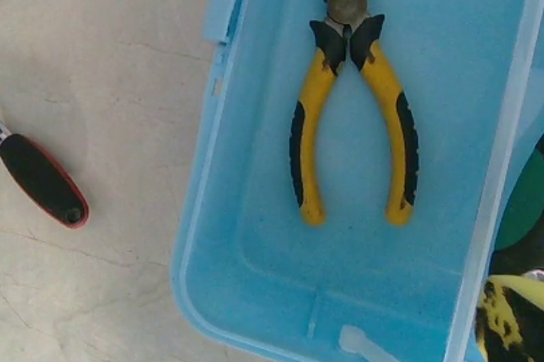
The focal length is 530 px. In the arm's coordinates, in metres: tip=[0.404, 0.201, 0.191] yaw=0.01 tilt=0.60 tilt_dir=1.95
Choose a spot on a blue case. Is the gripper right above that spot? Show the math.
Blue case: at (225, 146)
Where the gripper would land: (297, 212)
Offset right in the picture ≈ -0.024 m
Offset up in the picture ≈ 0.031 m
Picture right, in the arm's axes = (cos(yaw), sin(yaw)) = (cos(0.01), sin(0.01)) = (1.000, 0.010)
Picture up, in the arm's axes = (-sin(yaw), cos(yaw)) = (-0.010, 1.000)
Move = offset right * picture right + offset up * picture up = -0.024 * (1.000, 0.010) + 0.031 * (-0.010, 1.000) = (-0.024, 0.031) m
New position = tip + move = (0.404, 0.201) + (-0.024, 0.031) = (0.380, 0.232) m
Distance to move = sqrt((-0.024)^2 + 0.031^2) = 0.039 m
Lined up (within 0.02 m)? 0.039 >= 0.02, so no
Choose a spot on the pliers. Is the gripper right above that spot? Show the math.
Pliers: at (347, 2)
Where the gripper would land: (297, 212)
Offset right in the picture ≈ 0.028 m
Offset up in the picture ≈ 0.099 m
Picture right, in the arm's axes = (cos(yaw), sin(yaw)) = (cos(0.01), sin(0.01)) = (1.000, 0.010)
Picture up, in the arm's axes = (-sin(yaw), cos(yaw)) = (-0.010, 1.000)
Move = offset right * picture right + offset up * picture up = 0.028 * (1.000, 0.010) + 0.099 * (-0.010, 1.000) = (0.027, 0.099) m
New position = tip + move = (0.404, 0.201) + (0.027, 0.099) = (0.431, 0.300) m
Distance to move = sqrt(0.027^2 + 0.099^2) = 0.103 m
Lined up (within 0.02 m)? 0.103 >= 0.02, so no
